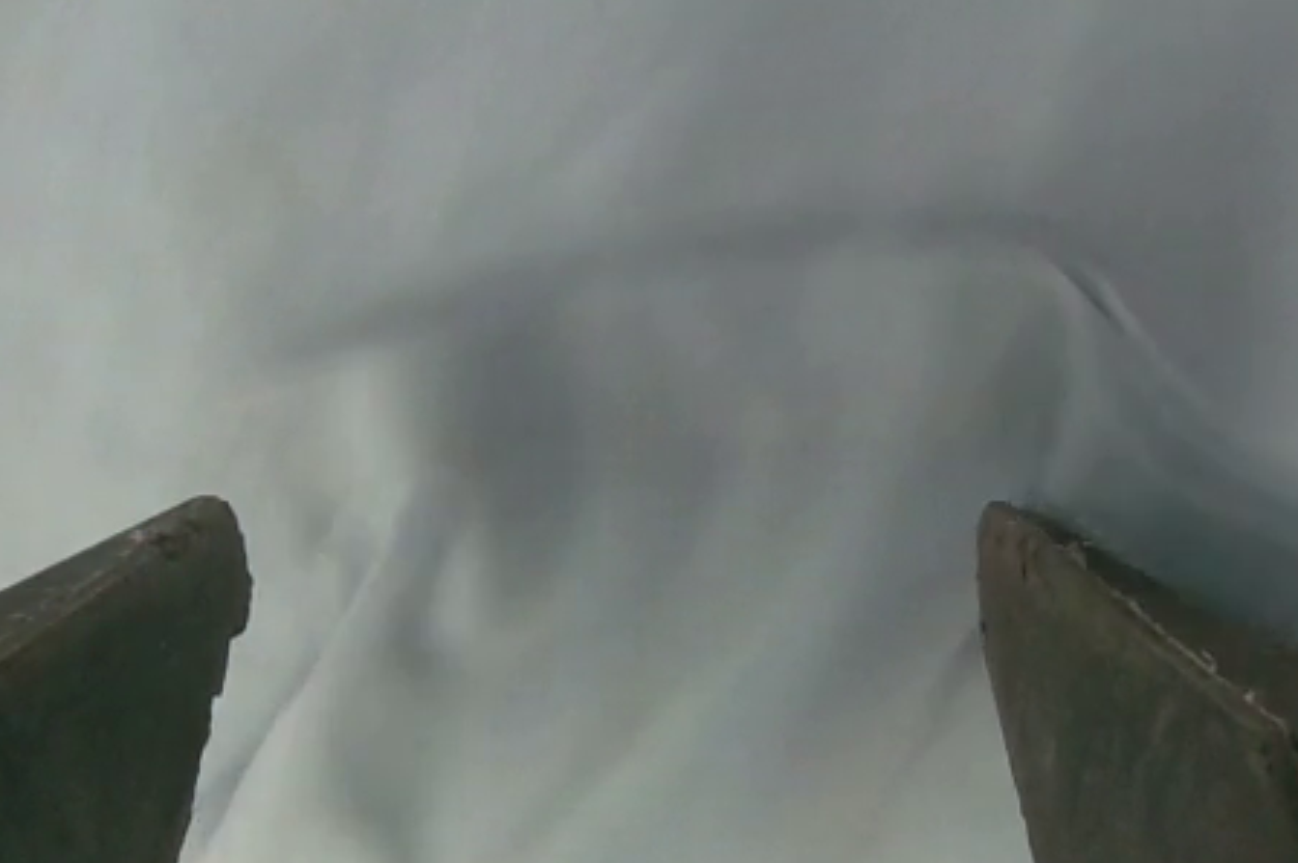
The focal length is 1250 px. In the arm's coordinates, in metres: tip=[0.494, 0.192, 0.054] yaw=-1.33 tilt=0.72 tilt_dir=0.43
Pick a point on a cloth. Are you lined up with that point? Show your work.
Cloth: pixel (42, 36)
Going straight down, the gripper lands at: (654, 472)
Gap right in the image ≈ -0.091 m
Gap up in the image ≈ 0.064 m
Image right, in the arm's axes = (cos(yaw), sin(yaw)) = (cos(-1.33), sin(-1.33)) = (0.238, -0.971)
Image up, in the arm's axes = (-sin(yaw), cos(yaw)) = (0.971, 0.238)
Move = gap right · image right + gap up · image up = -0.091 · (0.238, -0.971) + 0.064 · (0.971, 0.238) = (0.040, 0.104) m
Goal = tip + move = (0.494, 0.192) + (0.040, 0.104) = (0.534, 0.296) m
Distance to move = √(0.040² + 0.104²) = 0.111 m
Lined up (within 0.02 m)? 0.111 ≥ 0.02, so no
